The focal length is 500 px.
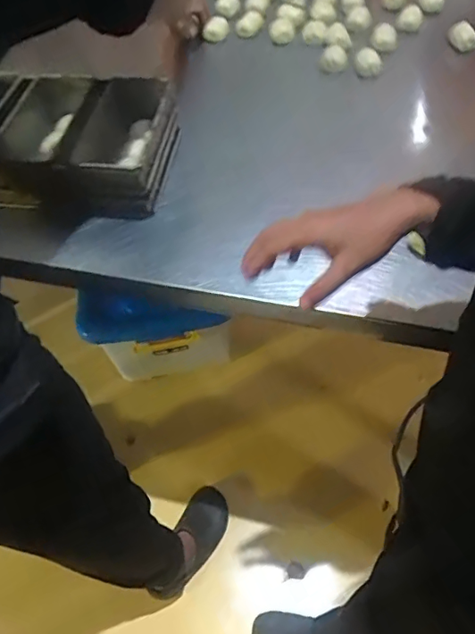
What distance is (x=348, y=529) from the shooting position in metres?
1.275

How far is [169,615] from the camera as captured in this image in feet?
3.887

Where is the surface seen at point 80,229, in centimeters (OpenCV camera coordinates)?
(-22.3, -12.5, 71.0)

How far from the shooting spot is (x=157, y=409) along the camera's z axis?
1573 millimetres

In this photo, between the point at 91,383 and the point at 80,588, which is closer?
the point at 80,588

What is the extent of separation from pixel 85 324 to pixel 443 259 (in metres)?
0.949

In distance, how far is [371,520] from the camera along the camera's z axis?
1.282 m

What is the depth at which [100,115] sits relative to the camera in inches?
28.63

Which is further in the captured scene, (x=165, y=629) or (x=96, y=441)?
(x=165, y=629)

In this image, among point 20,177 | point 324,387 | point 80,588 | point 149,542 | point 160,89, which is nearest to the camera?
point 20,177

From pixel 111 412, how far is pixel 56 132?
971 millimetres

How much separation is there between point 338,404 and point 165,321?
1.805 feet

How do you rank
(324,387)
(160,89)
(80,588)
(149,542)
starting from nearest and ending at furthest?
(160,89), (149,542), (80,588), (324,387)

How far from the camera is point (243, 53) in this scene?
938 millimetres

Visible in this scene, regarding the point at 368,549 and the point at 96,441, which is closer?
the point at 96,441

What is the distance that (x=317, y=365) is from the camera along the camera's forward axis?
1.426m

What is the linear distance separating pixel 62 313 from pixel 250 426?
29.97 inches

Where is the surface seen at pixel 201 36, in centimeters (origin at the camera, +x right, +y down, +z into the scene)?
(-7.0, -54.1, 96.2)

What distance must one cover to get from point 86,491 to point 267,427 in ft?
2.448

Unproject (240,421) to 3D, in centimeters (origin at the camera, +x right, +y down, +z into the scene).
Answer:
(0.9, 29.7, 141.0)

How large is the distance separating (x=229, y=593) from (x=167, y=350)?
0.616m

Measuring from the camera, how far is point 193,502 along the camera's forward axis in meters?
1.288

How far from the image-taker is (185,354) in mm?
1524
